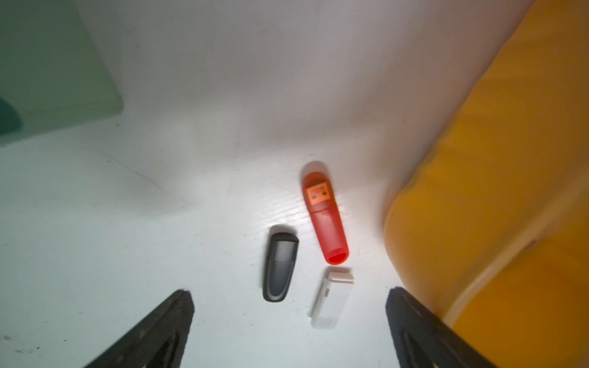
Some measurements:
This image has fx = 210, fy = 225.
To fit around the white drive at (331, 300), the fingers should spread 2.2 centimetres.
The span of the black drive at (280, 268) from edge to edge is 1.9 centimetres.
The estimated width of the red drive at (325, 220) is 1.7 centimetres.
